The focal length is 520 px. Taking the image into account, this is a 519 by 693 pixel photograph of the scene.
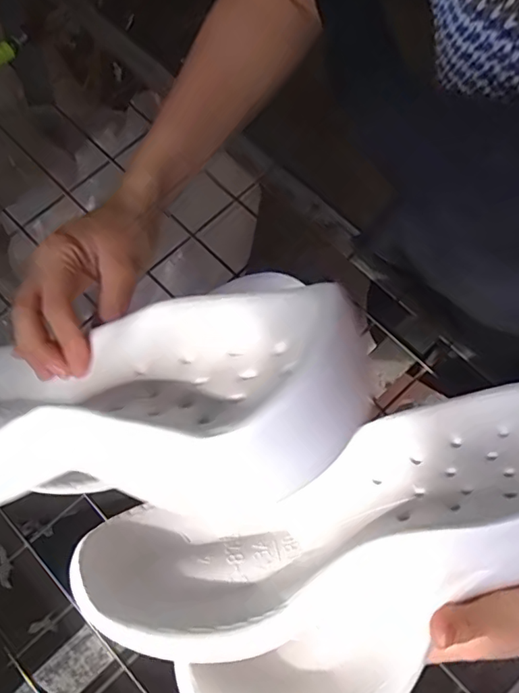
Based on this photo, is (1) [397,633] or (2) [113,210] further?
(2) [113,210]

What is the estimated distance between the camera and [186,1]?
5.680 ft

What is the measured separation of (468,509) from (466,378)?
305 mm

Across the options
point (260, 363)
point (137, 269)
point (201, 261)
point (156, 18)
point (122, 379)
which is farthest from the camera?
point (156, 18)

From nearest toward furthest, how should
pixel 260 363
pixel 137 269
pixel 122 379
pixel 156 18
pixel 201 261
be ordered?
1. pixel 260 363
2. pixel 122 379
3. pixel 137 269
4. pixel 201 261
5. pixel 156 18

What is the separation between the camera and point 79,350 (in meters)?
0.30

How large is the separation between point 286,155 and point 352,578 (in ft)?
1.49

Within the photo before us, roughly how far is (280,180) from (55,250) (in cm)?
34.8

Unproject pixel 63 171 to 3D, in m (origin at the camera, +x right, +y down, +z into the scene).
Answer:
(-0.286, -0.249, 0.744)

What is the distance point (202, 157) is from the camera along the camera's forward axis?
38.0 centimetres

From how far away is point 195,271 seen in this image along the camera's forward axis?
569mm

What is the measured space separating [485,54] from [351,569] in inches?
9.79

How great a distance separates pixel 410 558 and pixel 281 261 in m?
0.37

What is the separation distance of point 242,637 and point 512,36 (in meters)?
0.30

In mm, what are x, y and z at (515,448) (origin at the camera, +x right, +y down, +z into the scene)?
(149, 63, 331)

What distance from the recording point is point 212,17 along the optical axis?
0.37m

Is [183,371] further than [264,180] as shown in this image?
No

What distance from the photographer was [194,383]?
0.24 m

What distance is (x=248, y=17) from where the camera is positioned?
36.9cm

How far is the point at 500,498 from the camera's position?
0.987 ft

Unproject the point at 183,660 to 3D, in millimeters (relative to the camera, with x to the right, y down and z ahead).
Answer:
(-43, 177, 274)

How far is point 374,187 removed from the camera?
1.935ft

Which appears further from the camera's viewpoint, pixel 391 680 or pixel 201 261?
pixel 201 261
